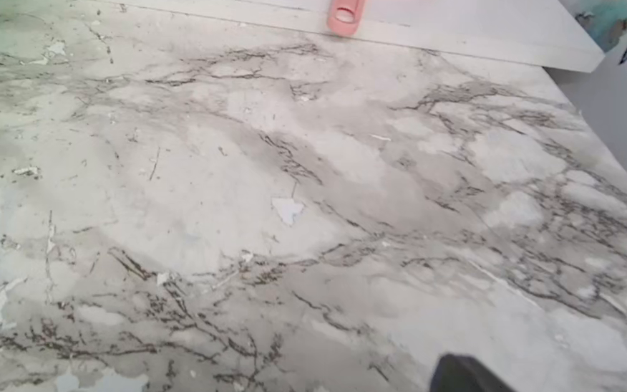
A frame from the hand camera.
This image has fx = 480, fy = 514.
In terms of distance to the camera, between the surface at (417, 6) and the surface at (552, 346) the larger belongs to the surface at (417, 6).
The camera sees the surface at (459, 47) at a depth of 37.4 cm.
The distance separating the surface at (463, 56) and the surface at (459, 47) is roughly 0.9 cm.
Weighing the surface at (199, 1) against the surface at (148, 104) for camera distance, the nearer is the surface at (148, 104).
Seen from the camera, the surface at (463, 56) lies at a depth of 38.0 cm.
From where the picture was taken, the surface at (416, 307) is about 23.6 cm away.
